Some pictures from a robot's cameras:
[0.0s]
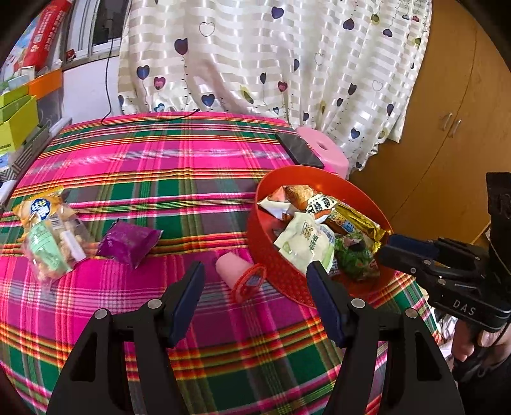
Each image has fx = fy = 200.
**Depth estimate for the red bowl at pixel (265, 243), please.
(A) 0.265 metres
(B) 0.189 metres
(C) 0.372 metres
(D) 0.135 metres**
B

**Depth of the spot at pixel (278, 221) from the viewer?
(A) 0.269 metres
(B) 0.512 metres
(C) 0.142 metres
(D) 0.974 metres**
A

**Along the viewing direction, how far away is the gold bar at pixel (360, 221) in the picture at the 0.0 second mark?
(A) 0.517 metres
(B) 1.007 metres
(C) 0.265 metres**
C

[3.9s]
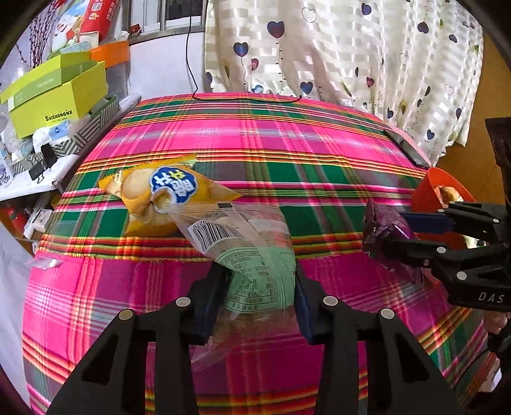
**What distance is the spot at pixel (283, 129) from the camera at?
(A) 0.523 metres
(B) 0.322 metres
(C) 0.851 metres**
B

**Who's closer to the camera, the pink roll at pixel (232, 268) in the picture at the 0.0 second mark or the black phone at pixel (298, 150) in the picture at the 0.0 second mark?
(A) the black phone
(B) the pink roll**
B

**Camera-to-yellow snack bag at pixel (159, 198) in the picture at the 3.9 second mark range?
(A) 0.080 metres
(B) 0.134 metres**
B

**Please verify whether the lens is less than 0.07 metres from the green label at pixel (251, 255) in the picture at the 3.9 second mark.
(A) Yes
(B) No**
B

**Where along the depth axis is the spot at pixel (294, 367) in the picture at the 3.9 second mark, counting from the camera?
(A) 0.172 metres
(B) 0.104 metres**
B

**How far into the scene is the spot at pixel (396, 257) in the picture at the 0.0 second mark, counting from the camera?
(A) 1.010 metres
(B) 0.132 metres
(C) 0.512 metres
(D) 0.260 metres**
B

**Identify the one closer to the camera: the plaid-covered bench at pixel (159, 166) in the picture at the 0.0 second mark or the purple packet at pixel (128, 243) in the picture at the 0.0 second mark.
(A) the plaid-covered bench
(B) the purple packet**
B

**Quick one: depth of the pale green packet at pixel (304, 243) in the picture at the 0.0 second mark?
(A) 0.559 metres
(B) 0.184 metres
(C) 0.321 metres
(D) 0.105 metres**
B

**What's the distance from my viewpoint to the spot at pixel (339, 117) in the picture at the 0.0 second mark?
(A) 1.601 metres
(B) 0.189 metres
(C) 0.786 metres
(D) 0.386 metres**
C

